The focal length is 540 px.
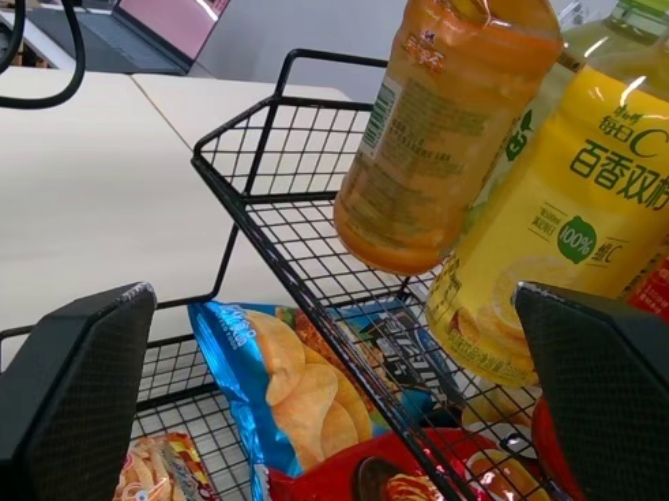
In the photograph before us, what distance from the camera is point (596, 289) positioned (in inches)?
7.26

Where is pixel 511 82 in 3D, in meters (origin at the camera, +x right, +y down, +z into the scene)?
(0.064, -0.061, 0.197)

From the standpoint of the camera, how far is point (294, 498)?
25.4cm

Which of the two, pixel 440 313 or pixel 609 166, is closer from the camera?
pixel 609 166

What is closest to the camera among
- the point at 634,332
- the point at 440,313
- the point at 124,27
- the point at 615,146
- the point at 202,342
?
the point at 634,332

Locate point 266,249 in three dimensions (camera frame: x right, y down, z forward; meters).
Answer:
(-0.028, 0.000, 0.219)

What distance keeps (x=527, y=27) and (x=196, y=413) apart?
0.294 metres

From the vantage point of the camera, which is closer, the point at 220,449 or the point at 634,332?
the point at 634,332

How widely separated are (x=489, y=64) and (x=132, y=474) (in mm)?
242

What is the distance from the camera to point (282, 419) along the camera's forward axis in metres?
0.293

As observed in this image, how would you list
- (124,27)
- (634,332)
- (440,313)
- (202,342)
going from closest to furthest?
(634,332), (440,313), (202,342), (124,27)

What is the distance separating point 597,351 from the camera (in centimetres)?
7.9

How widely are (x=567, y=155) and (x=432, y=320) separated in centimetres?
9.4

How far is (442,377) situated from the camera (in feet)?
1.176

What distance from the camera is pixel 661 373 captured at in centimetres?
6.8

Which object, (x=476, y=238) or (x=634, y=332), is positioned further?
(x=476, y=238)

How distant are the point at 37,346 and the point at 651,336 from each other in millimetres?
82

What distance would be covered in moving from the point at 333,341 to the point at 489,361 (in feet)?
0.254

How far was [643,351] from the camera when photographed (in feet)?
0.234

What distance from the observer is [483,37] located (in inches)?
7.41

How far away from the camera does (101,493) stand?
7.2cm

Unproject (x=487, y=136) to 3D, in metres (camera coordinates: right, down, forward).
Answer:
(0.059, -0.044, 0.212)

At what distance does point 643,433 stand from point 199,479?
24.9cm
